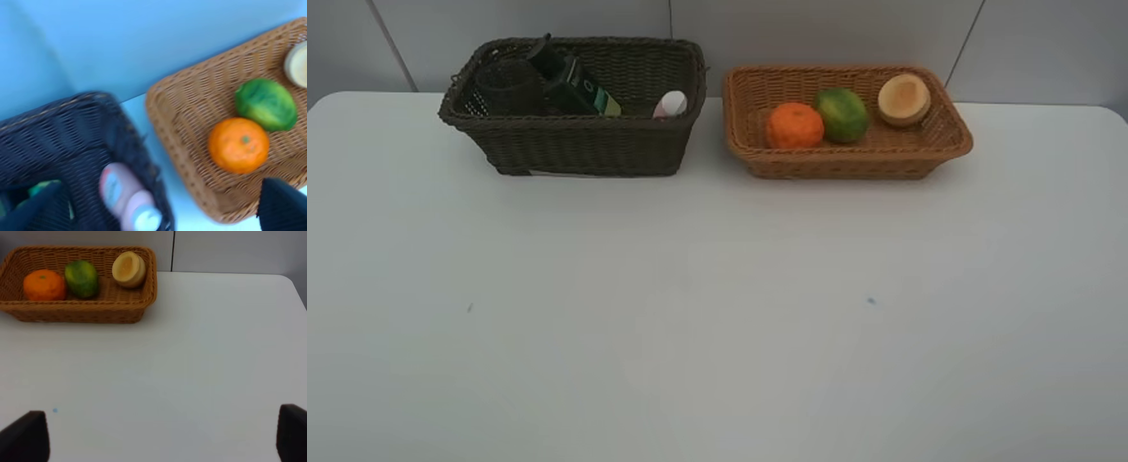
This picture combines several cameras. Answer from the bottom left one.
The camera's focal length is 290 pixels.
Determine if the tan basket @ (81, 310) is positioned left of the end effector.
yes
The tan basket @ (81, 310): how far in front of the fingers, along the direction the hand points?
0.363 metres
